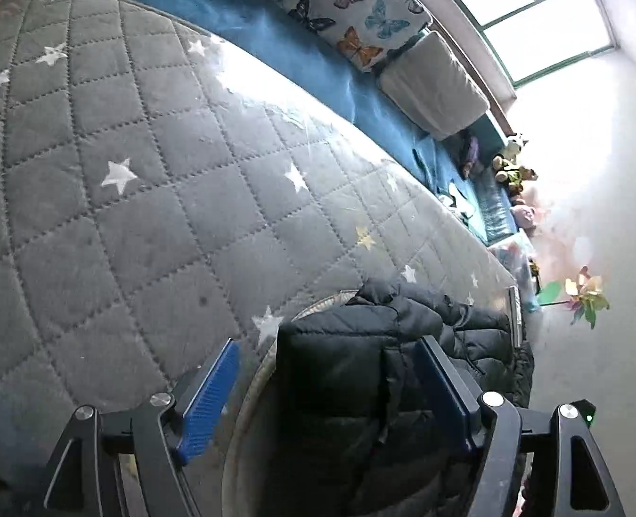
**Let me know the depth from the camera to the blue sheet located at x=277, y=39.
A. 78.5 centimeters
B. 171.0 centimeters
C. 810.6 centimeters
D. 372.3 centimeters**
A.

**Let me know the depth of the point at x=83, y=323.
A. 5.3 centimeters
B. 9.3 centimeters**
B.

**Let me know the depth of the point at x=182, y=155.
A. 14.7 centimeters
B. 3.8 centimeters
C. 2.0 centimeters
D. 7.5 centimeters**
A.

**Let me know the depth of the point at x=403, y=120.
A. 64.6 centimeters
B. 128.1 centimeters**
B.

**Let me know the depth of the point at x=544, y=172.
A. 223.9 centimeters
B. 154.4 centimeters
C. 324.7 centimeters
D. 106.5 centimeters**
B.

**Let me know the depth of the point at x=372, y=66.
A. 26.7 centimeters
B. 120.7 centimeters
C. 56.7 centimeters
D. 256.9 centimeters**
B.

